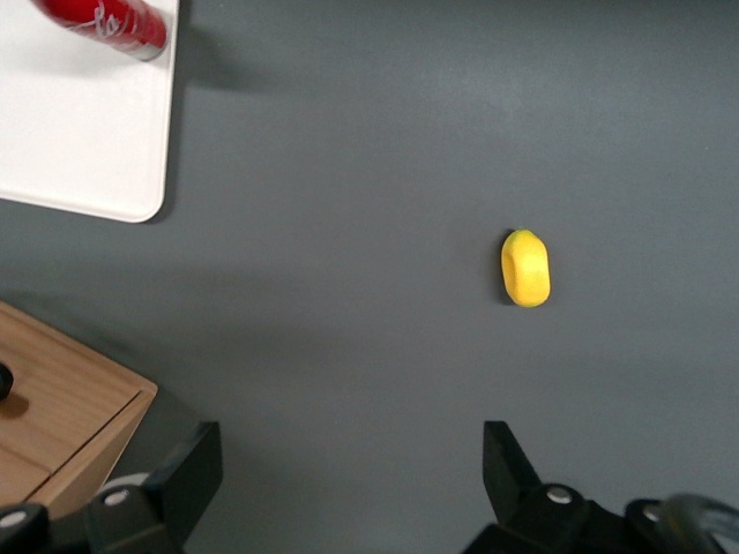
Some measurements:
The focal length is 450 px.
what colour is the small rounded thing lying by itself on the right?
bright yellow
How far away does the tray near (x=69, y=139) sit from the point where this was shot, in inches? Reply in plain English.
I'd estimate 17.8 inches.
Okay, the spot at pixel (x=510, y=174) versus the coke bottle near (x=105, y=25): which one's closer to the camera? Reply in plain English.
Should be the coke bottle near (x=105, y=25).
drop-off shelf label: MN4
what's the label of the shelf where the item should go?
it should go to shelf MN4.
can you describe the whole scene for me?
a plain grey surface is seen from above, with a small rounded yellow object lying on it. there's a white tray with a red drink container in the upper left, and part of a wooden box with a black knob in the lower left. two black gripper fingers poke in from the bottom edge.
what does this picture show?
it shows a robot gripper's view of a grey surface with a small yellow object, a white tray holding a red drink container, and a wooden box.
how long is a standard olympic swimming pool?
an olympic swimming pool is 50 metres long.
